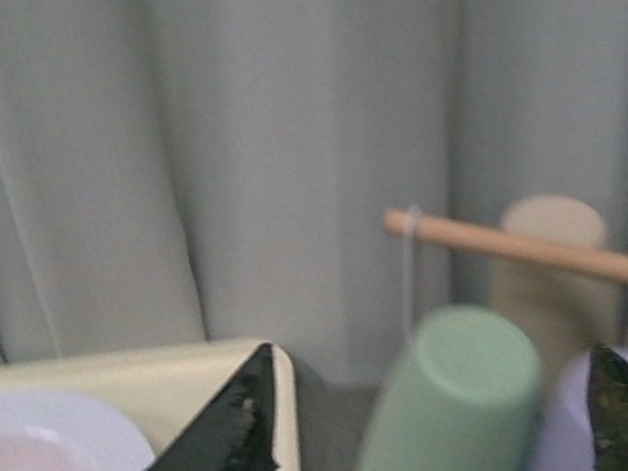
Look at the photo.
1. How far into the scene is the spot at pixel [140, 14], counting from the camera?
The spot at pixel [140, 14] sits about 0.412 metres away.
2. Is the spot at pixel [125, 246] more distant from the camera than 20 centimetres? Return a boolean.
True
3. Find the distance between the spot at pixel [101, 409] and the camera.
Maybe 0.500 metres.
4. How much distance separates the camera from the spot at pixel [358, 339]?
I'd estimate 0.501 metres.
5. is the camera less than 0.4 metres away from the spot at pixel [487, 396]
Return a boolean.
True
